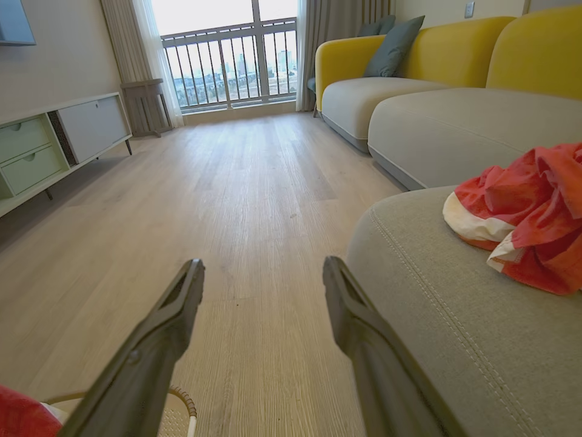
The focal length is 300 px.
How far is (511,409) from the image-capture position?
0.743 feet

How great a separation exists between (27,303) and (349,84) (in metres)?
2.267

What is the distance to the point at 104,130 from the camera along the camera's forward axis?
2.070 m

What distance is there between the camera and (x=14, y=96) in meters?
1.689

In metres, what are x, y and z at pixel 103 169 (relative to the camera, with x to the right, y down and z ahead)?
(-1.499, -0.395, 2.283)

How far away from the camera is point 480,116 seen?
0.981 meters

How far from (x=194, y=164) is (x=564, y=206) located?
6.897 feet

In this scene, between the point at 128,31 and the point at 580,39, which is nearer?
the point at 580,39

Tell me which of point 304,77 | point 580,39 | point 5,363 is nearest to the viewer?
point 5,363

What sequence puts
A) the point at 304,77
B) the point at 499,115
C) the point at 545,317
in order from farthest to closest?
the point at 304,77
the point at 499,115
the point at 545,317

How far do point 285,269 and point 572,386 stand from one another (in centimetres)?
77.7

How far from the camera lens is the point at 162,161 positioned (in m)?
2.280

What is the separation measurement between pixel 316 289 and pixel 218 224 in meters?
0.580

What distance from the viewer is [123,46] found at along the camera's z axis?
9.905 feet

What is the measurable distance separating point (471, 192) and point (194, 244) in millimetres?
964

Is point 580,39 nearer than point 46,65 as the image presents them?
Yes

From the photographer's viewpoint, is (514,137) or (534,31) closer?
(514,137)

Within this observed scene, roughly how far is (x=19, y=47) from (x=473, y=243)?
2.694 m

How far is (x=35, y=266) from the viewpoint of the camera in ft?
3.586

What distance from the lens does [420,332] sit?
1.074 ft

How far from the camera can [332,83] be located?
268.3 centimetres

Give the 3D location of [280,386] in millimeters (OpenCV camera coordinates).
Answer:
(-22, 346, 620)

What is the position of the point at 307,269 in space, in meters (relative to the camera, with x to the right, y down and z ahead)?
(0.051, 0.162, 0.957)
